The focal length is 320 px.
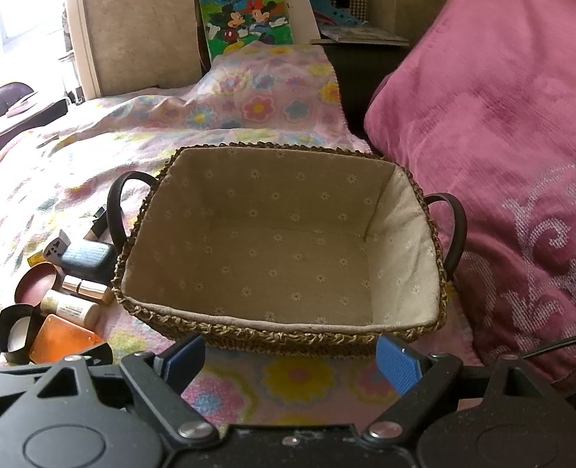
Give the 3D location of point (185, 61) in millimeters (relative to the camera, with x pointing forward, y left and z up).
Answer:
(825, 299, 511)

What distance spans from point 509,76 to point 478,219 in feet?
0.628

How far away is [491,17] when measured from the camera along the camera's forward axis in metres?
0.323

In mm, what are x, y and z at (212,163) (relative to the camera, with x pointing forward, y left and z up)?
(308, 74, 70)

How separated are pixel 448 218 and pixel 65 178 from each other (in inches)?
23.47

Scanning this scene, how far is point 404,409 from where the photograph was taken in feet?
0.198

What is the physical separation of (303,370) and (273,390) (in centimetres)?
3.2

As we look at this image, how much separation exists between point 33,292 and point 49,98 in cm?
135.8

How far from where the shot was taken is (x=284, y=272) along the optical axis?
0.319 meters

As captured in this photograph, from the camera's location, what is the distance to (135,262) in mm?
218

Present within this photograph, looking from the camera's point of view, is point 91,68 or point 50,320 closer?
point 50,320

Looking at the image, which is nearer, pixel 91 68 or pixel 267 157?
pixel 267 157

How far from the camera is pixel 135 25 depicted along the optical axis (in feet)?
2.370

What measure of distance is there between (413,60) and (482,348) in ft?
1.577

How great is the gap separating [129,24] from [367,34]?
0.683 metres

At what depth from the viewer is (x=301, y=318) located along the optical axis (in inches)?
11.30

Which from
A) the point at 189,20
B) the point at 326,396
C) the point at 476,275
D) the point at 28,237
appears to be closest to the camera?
the point at 326,396

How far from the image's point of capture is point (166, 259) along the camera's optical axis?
257mm

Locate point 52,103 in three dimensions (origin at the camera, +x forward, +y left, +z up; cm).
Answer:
(105.6, 102.3, 59.5)

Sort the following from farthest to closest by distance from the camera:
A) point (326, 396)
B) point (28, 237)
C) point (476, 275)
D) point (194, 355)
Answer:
point (28, 237)
point (476, 275)
point (326, 396)
point (194, 355)

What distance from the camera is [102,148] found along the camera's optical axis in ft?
1.858

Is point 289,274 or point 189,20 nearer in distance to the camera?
point 289,274

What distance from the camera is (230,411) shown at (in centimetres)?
23.0
